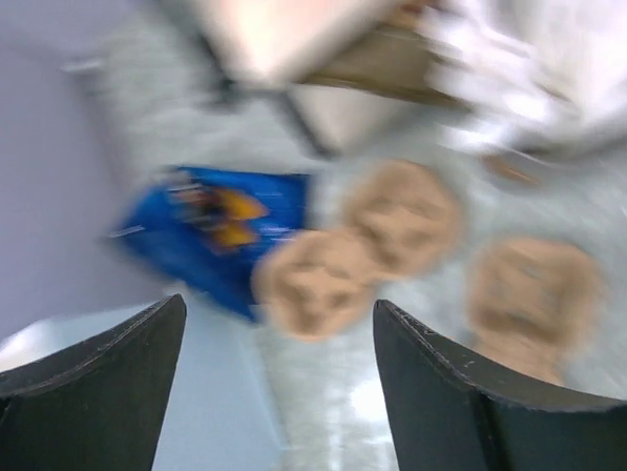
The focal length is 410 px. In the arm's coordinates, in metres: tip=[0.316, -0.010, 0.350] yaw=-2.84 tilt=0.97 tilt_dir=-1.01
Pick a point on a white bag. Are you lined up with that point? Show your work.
White bag: at (571, 44)
Spot straight below the gripper: (394, 283)
Offset right in the image ≈ 0.129 m
Offset up in the image ≈ 0.148 m
Image right, in the arm's axes = (cos(yaw), sin(yaw)) = (cos(-2.84), sin(-2.84)) = (-0.955, -0.297)
Image up, in the arm's axes = (-sin(yaw), cos(yaw)) = (0.297, -0.955)
Move = offset right · image right + offset up · image up = 0.129 · (-0.955, -0.297) + 0.148 · (0.297, -0.955) = (-0.079, -0.180) m
New position = tip + move = (0.316, -0.010) + (-0.079, -0.180) = (0.237, -0.190) m
Distance to move = √((-0.079)² + (-0.180)²) = 0.197 m
Lined up (within 0.02 m)? 0.197 ≥ 0.02, so no
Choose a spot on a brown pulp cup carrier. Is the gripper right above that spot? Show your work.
Brown pulp cup carrier: at (534, 293)
Spot straight below the gripper: (394, 283)
Offset right in the image ≈ 0.139 m
Offset up in the image ≈ -0.008 m
Image right, in the arm's axes = (cos(yaw), sin(yaw)) = (cos(-2.84), sin(-2.84)) = (-0.955, -0.297)
Image up, in the arm's axes = (-sin(yaw), cos(yaw)) = (0.297, -0.955)
Move = offset right · image right + offset up · image up = 0.139 · (-0.955, -0.297) + (-0.008) · (0.297, -0.955) = (-0.135, -0.034) m
New position = tip + move = (0.316, -0.010) + (-0.135, -0.034) = (0.181, -0.044) m
Distance to move = √((-0.135)² + (-0.034)²) = 0.139 m
Lined up (within 0.02 m)? 0.139 ≥ 0.02, so no
